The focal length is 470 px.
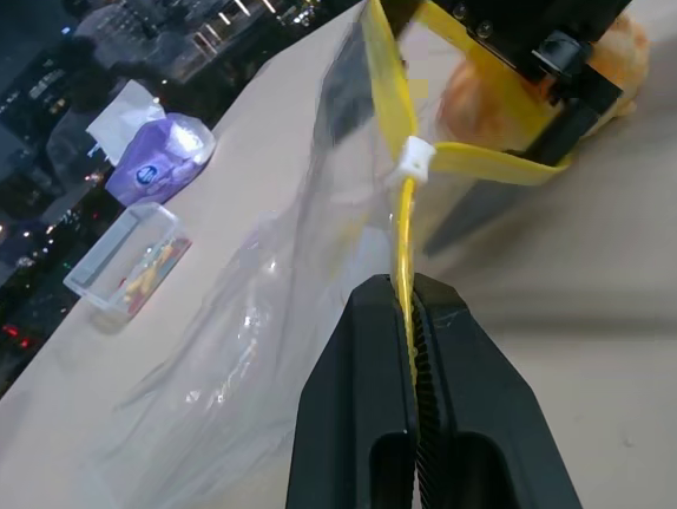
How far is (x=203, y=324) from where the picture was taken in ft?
0.95

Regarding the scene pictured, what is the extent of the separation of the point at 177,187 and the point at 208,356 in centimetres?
37.9

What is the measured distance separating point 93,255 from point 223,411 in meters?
0.30

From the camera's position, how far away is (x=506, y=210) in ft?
0.61

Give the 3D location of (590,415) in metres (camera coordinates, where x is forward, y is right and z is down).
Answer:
(0.115, 0.063, 0.041)

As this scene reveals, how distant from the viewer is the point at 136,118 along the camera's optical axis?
58.3cm

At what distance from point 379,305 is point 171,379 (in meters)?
0.22

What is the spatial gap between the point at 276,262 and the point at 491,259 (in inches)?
5.44

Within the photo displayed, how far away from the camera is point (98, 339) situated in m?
0.42

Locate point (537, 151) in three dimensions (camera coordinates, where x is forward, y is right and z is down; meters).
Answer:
(0.152, 0.066, -0.034)

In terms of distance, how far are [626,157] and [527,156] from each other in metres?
0.04

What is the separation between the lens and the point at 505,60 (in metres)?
0.16

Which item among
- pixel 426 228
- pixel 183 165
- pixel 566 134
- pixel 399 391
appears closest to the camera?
pixel 399 391

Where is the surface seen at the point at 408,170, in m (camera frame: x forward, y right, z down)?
(0.098, 0.015, -0.018)

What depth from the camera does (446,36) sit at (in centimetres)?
16.8

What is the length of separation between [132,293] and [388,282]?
1.259 feet

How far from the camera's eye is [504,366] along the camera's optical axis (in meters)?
0.07

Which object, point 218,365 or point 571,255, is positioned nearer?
point 571,255

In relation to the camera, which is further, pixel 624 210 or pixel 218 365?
pixel 218 365

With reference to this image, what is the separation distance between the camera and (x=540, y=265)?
157 millimetres

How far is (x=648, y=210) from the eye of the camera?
14.3cm

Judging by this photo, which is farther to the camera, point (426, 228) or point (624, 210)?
point (426, 228)

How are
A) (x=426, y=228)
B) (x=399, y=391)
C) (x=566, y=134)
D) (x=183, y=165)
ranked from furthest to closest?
1. (x=183, y=165)
2. (x=426, y=228)
3. (x=566, y=134)
4. (x=399, y=391)
